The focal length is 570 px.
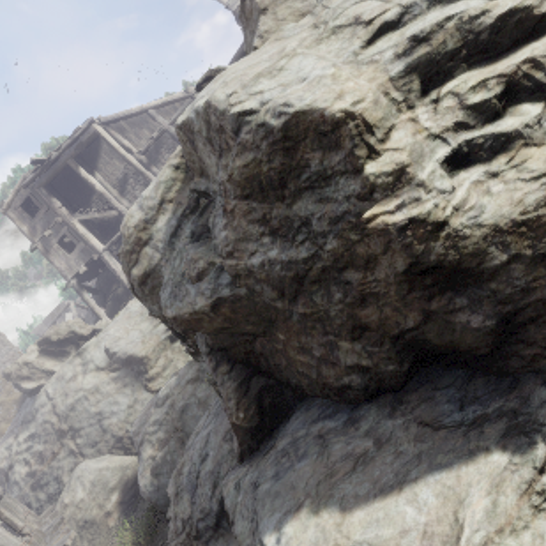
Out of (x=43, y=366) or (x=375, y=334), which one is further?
(x=43, y=366)

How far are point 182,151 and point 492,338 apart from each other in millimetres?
4154

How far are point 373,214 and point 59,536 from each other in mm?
16463

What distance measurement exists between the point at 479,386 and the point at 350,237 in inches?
73.3

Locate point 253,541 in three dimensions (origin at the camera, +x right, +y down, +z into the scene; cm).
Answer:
(-19, 251, 584)

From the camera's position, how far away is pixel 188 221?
6.85 meters

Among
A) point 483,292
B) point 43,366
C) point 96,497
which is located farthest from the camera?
point 43,366

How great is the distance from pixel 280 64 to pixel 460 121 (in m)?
1.74

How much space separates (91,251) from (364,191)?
91.3 ft

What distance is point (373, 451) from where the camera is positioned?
216 inches

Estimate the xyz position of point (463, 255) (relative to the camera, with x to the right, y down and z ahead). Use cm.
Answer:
(147, -17, 443)

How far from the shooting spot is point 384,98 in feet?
15.4

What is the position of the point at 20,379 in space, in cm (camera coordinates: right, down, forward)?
(-1152, 462, 2644)

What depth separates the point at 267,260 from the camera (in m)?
5.40

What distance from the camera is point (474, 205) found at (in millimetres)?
4408

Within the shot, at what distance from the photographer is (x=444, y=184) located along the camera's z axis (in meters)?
4.46

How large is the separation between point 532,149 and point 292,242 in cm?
216

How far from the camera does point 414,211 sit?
4360 mm

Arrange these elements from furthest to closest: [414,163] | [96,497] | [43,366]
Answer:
[43,366]
[96,497]
[414,163]

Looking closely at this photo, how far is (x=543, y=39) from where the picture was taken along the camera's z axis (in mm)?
4609

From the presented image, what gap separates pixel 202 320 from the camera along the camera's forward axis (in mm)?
6525

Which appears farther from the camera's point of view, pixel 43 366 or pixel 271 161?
pixel 43 366
